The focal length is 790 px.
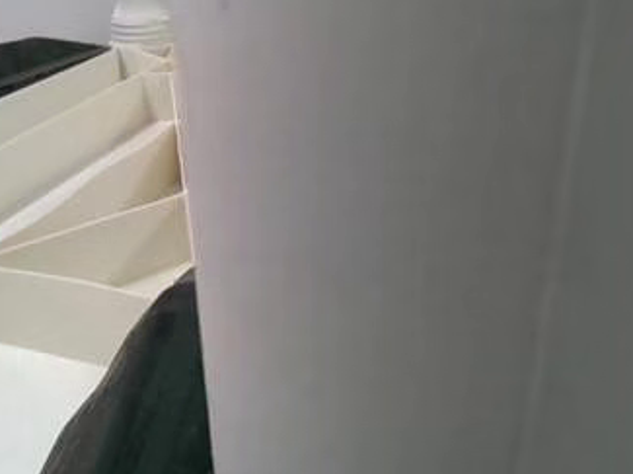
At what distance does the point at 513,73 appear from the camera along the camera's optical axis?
4.5 cm

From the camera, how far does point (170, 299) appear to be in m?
0.076

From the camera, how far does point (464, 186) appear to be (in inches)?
1.94

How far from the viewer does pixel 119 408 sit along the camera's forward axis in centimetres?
6.5

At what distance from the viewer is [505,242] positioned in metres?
0.051

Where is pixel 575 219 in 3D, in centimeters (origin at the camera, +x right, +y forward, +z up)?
(1.6, 4.9, 0.1)

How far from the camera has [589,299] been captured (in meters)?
0.052

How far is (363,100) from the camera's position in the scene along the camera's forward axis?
0.159 feet

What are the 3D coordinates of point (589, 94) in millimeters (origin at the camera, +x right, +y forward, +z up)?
(16, 46, 8)

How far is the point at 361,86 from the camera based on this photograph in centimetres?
4.8

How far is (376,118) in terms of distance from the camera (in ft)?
0.160

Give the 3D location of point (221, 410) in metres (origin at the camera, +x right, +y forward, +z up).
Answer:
(-0.007, 0.058, -0.012)
